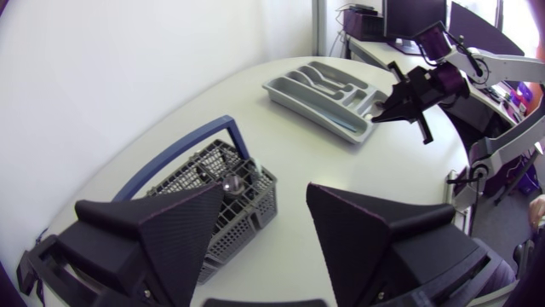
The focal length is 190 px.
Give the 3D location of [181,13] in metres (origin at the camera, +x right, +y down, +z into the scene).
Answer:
(-0.291, -0.443, 0.530)

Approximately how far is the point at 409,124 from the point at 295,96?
39.5cm

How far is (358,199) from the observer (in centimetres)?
7.0

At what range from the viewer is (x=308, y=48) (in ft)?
4.052

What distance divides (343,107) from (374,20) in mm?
991

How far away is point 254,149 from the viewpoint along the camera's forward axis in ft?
1.600

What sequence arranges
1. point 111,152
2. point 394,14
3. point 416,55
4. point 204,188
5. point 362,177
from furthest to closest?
1. point 416,55
2. point 394,14
3. point 111,152
4. point 362,177
5. point 204,188

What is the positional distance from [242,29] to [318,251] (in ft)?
2.822

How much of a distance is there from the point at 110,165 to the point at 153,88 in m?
0.312

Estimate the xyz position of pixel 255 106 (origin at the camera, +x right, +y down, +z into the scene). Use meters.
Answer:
(-0.028, -0.107, 0.623)

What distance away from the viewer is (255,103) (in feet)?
2.077

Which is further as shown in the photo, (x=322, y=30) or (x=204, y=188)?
(x=322, y=30)

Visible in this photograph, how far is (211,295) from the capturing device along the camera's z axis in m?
0.247

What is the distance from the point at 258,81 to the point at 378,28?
3.306 ft

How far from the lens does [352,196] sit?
0.244ft

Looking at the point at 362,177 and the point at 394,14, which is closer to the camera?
the point at 362,177

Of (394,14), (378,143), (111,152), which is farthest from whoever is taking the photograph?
(394,14)

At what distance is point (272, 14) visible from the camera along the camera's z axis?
85.3cm

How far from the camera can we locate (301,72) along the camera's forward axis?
2.120 ft

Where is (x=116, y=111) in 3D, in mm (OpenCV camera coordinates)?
(-491, -92, 498)

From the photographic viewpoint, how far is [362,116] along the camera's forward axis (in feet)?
1.697

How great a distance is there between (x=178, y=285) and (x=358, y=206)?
0.079m

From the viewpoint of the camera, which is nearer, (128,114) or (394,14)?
(128,114)
